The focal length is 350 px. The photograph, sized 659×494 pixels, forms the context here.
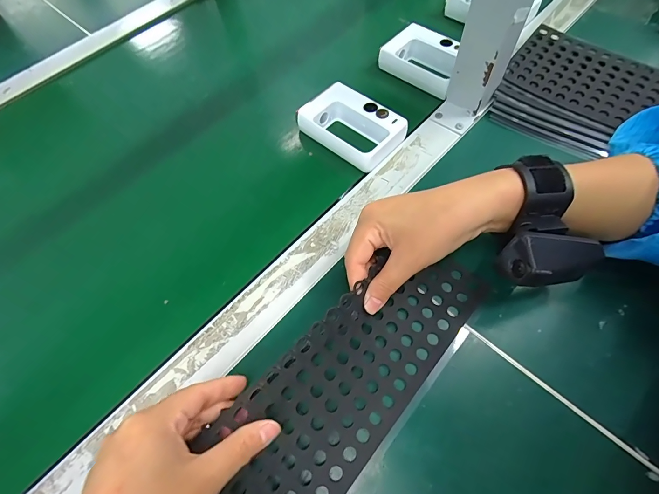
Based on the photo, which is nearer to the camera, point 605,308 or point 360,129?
point 605,308

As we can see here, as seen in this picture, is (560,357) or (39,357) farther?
(39,357)

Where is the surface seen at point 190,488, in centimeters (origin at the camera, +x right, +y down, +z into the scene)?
(-6.7, 11.6, 16.8)

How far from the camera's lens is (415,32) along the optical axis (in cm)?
40.6

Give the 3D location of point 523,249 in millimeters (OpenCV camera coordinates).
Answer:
(123, 2, 220)

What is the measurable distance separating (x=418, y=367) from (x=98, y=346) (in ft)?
2.220

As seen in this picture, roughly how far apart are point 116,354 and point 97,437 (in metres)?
0.516

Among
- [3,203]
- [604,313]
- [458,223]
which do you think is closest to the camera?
[458,223]

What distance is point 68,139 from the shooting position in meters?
0.634

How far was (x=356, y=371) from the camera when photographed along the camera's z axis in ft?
0.812

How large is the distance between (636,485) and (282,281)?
267 millimetres

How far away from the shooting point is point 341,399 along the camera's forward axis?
240mm

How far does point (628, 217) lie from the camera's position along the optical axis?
0.797 feet

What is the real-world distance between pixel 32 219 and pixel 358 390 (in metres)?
0.705

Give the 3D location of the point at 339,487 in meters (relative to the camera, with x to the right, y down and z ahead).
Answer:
(0.007, 0.153, 0.221)

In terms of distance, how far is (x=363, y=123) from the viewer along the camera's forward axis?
0.354 m

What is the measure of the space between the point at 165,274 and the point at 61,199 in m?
0.234

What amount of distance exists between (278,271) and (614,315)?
26.1 centimetres

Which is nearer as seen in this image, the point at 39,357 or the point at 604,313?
the point at 604,313

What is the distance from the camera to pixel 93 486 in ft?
0.510

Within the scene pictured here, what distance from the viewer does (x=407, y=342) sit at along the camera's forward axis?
261 millimetres

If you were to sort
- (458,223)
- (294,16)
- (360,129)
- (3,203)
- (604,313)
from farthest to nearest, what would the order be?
(3,203), (294,16), (360,129), (604,313), (458,223)

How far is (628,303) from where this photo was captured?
261 mm
